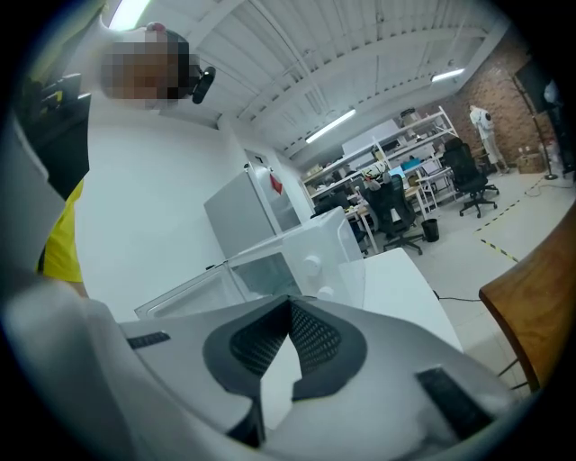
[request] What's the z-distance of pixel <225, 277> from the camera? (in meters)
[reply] About 0.49 meters.
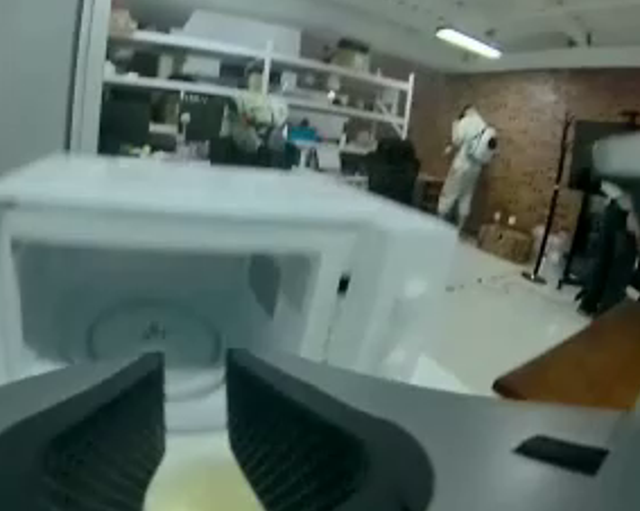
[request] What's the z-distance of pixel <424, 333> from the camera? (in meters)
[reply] About 0.40 meters.
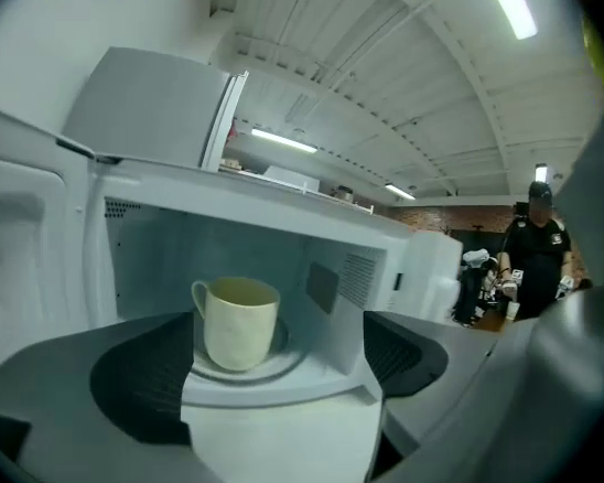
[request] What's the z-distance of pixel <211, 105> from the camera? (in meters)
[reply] About 0.38 meters.
